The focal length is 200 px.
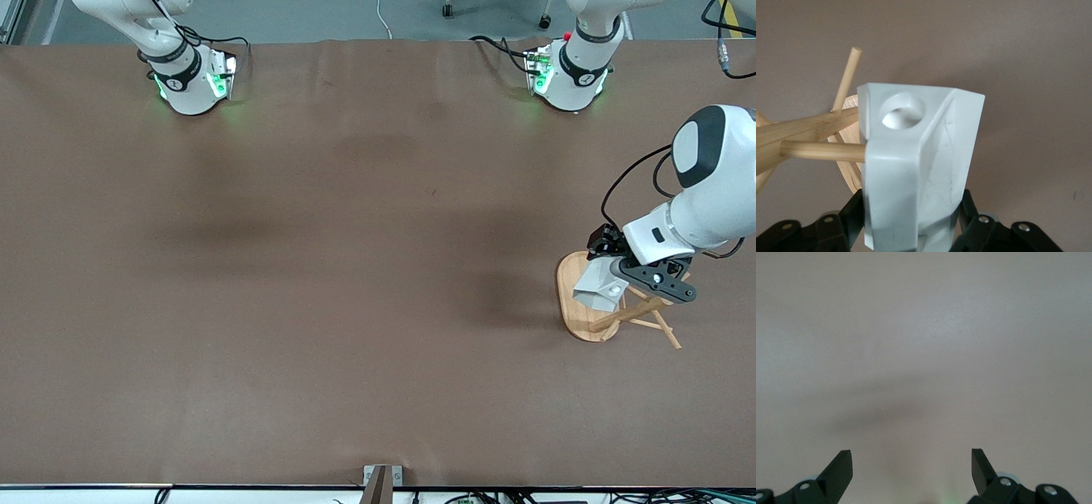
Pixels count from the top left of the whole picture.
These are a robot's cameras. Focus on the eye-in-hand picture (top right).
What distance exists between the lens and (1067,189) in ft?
1.47

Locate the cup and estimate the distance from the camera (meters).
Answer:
(918, 167), 0.101 meters

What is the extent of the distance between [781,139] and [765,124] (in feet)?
0.05

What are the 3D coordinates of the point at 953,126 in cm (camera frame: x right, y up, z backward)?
(1.6, 0.1, -12.0)

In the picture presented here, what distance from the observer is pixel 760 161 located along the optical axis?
89mm

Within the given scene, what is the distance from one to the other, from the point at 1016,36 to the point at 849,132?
1.174 feet

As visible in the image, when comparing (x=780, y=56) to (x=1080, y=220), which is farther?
(x=1080, y=220)

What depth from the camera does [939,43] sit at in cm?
36.9

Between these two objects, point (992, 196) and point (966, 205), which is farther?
point (992, 196)

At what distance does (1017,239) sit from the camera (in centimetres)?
9.9

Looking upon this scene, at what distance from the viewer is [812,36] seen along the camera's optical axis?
0.34m

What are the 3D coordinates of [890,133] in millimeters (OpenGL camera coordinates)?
(-18, -3, -103)

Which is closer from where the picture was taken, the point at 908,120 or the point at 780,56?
the point at 908,120

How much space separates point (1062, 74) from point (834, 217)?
1.539 ft

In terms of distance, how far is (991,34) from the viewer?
379mm

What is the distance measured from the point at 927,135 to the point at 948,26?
0.33 m

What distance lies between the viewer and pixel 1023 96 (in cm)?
40.5

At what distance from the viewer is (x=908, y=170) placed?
10.0 centimetres
